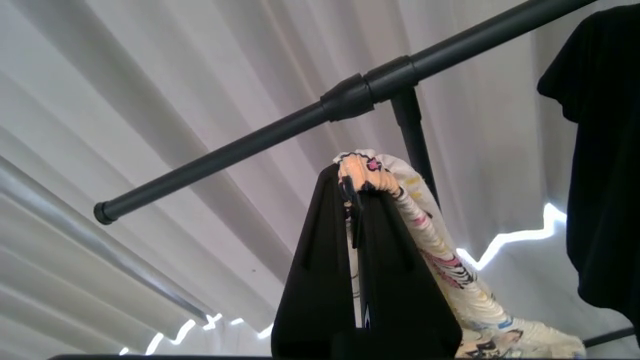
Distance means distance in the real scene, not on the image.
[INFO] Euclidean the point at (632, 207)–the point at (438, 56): 483 millimetres
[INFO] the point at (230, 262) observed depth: 1228 millimetres
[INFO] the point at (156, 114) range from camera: 833 millimetres
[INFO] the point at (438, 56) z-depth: 238 millimetres
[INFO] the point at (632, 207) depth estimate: 487 millimetres
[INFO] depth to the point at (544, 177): 1117 millimetres
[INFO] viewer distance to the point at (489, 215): 1189 millimetres
